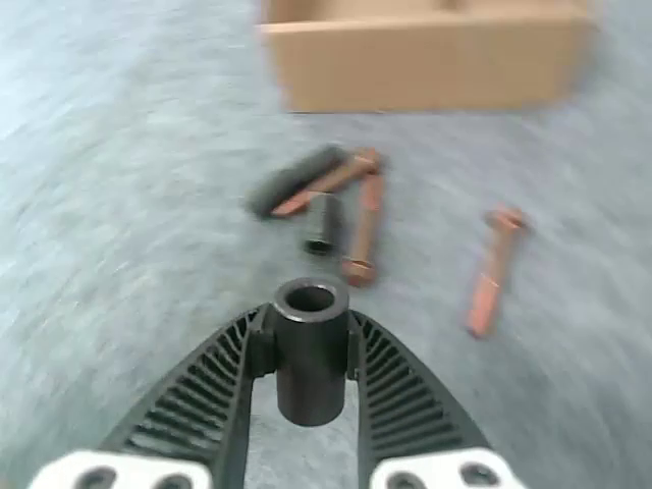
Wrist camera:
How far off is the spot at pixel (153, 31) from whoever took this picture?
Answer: 411 millimetres
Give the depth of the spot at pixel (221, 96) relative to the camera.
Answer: 356 millimetres
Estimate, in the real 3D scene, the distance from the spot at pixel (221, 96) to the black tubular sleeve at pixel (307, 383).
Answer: 290 millimetres
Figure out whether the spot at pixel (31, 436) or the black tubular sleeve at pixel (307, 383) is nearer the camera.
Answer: The black tubular sleeve at pixel (307, 383)
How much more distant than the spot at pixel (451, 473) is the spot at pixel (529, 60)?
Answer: 200 millimetres
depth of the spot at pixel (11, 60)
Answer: 421 millimetres
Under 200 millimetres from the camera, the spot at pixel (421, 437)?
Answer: Yes
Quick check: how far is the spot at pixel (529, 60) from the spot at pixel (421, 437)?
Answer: 258 millimetres
